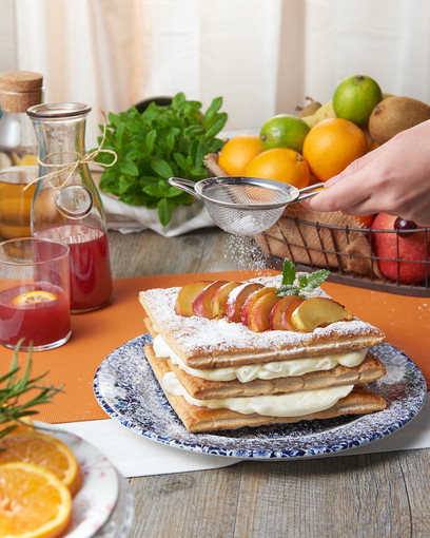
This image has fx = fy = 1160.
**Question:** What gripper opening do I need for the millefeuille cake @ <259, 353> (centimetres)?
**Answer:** 11.9 cm.

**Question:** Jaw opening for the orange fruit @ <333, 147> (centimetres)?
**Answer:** 6.6 cm.

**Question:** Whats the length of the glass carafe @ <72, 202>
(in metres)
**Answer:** 0.205 m.

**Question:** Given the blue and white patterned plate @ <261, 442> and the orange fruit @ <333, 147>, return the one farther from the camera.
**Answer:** The orange fruit.

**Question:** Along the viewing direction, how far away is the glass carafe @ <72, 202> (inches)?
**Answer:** 44.4 in.

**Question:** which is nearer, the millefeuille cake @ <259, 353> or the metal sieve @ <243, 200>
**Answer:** The millefeuille cake.

